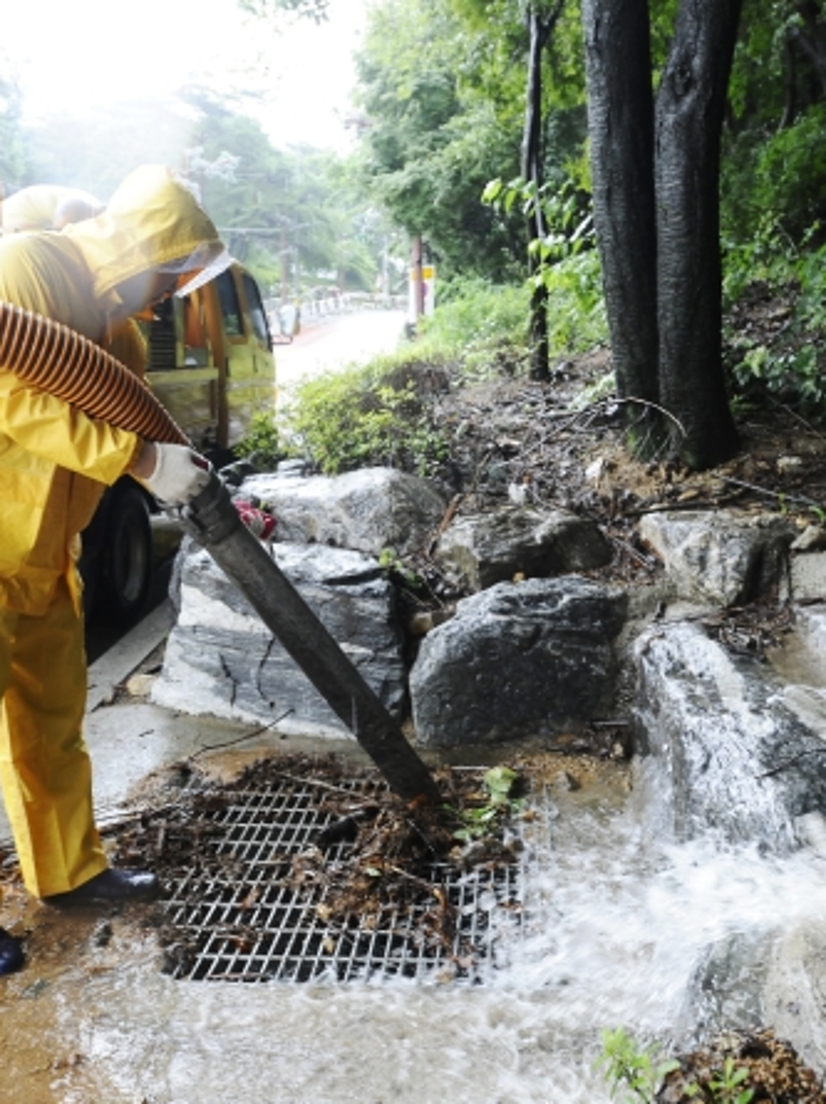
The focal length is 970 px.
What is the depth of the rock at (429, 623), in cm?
419.9
